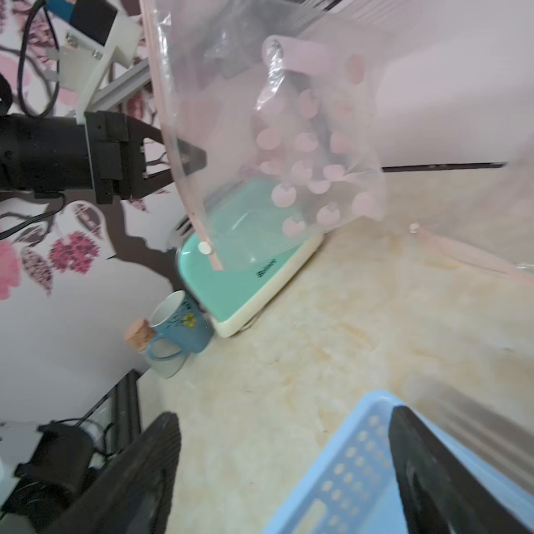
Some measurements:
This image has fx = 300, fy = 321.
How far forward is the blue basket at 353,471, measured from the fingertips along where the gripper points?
roughly 8.8 cm
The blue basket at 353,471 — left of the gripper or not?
no
